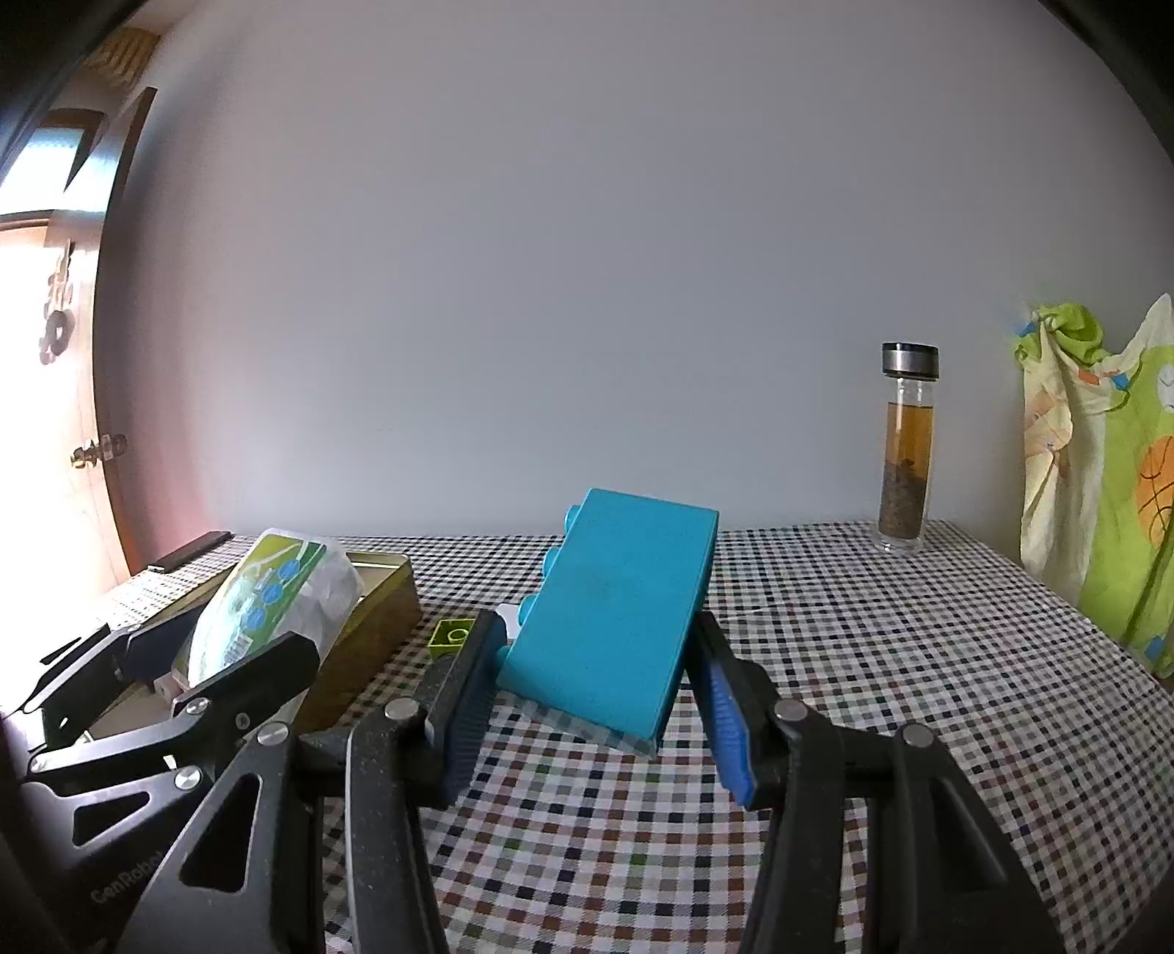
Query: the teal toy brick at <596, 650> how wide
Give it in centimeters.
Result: 3.6 centimeters
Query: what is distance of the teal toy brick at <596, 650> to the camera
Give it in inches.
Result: 3.8 inches
